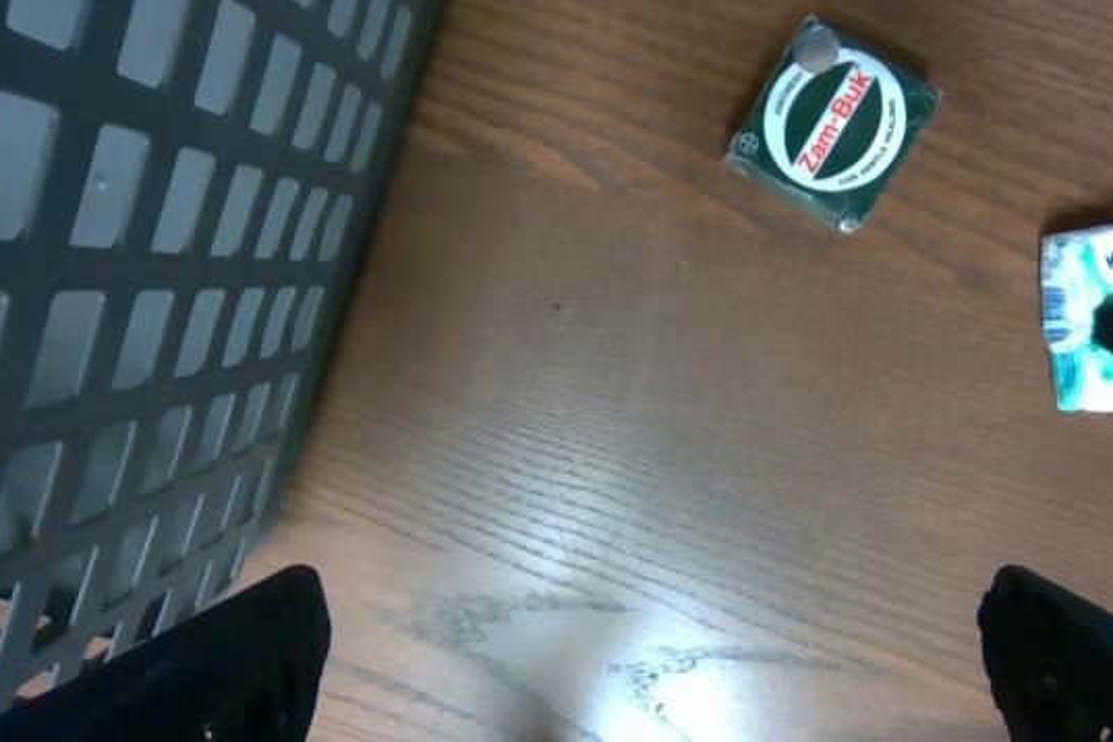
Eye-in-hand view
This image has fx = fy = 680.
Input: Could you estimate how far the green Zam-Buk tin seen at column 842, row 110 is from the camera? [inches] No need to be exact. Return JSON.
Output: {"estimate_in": 10}
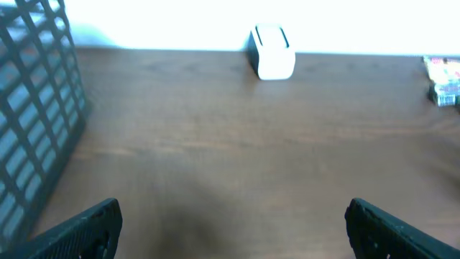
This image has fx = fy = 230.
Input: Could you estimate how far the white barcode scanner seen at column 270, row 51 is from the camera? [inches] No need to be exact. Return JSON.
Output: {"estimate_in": 20}
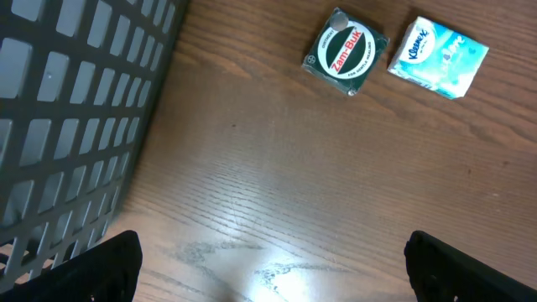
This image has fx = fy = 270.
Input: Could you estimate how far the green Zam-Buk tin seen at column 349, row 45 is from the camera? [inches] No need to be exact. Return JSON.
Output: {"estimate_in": 10}
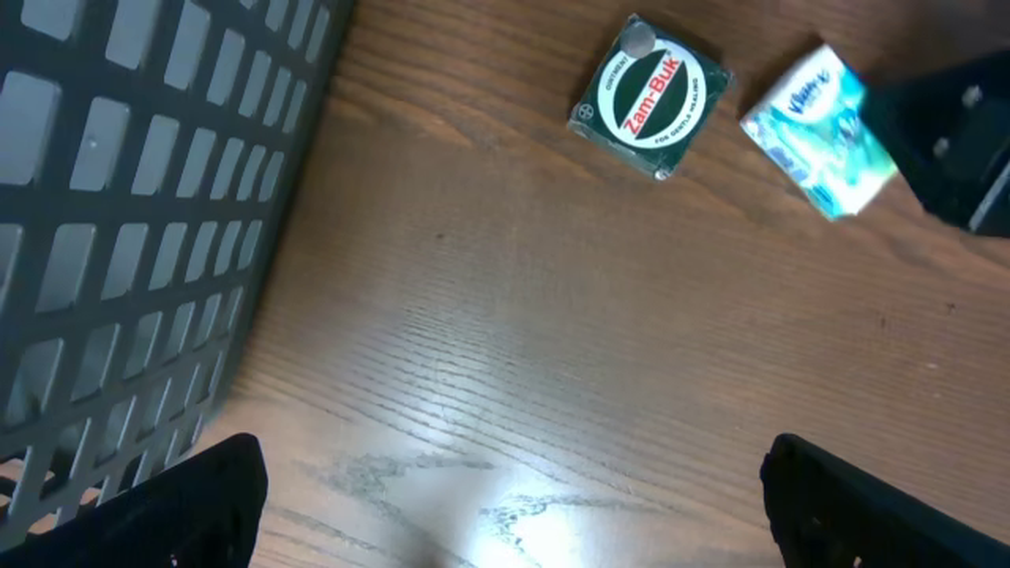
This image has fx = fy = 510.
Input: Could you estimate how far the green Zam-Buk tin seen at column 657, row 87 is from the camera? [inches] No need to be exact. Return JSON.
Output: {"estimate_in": 10}
